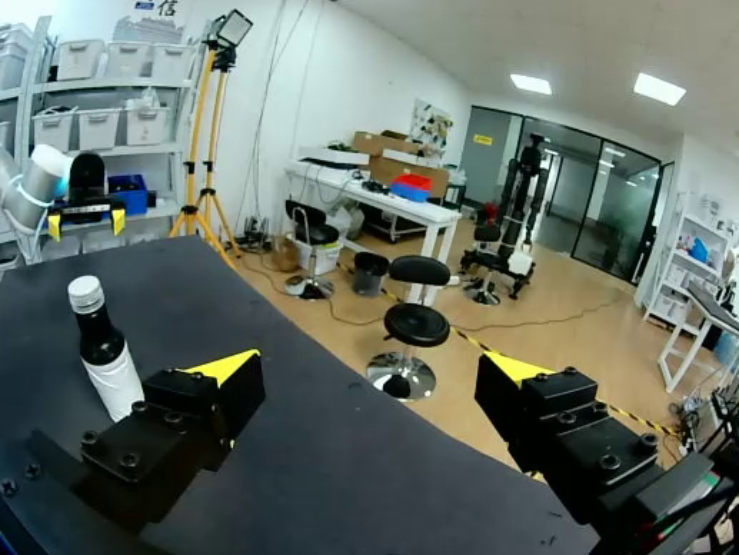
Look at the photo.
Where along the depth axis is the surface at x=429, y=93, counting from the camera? around 368.8 centimeters
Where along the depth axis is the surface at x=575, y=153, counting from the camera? around 376.4 centimeters
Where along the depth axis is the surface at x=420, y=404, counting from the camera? around 139.1 centimeters
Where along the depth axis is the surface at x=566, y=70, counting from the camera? around 223.0 centimeters
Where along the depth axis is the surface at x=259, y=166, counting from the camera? around 244.8 centimeters
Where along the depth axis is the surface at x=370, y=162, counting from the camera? around 310.4 centimeters
